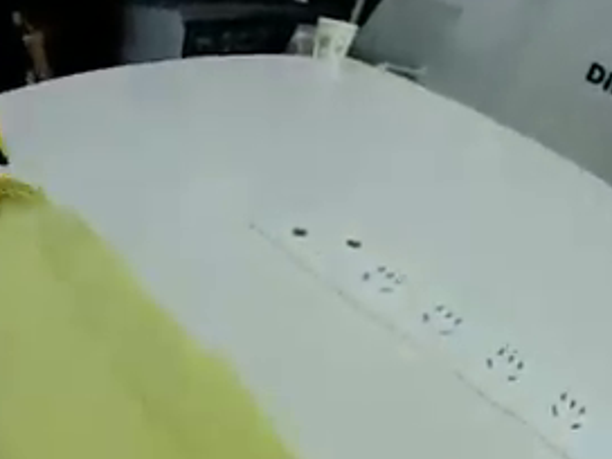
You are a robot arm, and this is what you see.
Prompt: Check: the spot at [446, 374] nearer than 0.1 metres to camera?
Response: No.

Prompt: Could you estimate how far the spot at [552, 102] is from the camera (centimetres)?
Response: 212.7 centimetres.

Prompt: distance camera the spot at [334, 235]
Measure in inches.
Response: 11.9 inches.

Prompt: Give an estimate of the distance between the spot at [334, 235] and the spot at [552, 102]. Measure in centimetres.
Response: 227.5 centimetres.

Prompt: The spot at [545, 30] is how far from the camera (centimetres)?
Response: 205.6 centimetres.

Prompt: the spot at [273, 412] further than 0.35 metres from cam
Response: No.

